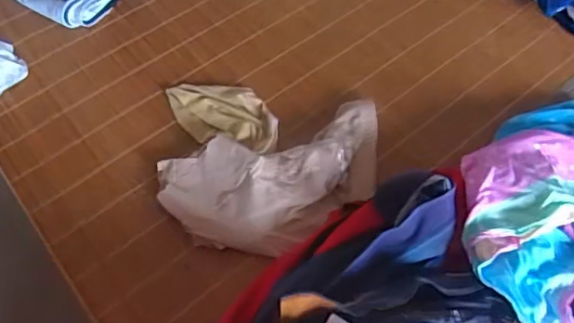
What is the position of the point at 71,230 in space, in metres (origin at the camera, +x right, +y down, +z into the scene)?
(-0.301, 0.096, 0.746)

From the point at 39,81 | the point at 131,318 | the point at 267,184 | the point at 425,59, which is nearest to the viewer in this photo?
the point at 131,318

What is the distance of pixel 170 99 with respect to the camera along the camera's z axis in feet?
2.83

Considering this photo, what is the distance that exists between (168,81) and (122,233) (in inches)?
10.76

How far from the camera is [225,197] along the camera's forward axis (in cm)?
76.1

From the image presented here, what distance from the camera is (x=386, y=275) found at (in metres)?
0.70

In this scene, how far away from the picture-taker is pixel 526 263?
0.73 meters

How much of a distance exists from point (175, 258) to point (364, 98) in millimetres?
381

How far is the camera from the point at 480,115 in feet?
2.96

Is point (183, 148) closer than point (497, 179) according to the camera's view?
No

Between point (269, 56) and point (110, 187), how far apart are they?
0.35m

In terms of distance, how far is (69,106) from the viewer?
0.85 metres

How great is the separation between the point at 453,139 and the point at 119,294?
0.54 meters

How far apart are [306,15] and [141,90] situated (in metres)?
0.33

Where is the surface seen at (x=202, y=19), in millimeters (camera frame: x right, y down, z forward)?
(-155, -256, 967)

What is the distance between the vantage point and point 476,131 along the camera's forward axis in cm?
88.9

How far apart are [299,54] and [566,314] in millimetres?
525

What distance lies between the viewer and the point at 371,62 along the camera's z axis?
3.167 feet

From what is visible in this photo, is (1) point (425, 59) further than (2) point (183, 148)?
Yes

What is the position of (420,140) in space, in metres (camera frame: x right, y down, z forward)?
(0.200, -0.034, 0.877)

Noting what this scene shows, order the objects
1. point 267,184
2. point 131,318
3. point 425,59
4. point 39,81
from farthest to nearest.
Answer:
point 425,59, point 39,81, point 267,184, point 131,318

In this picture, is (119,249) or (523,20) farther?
(523,20)

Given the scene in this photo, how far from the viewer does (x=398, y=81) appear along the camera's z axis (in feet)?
3.03
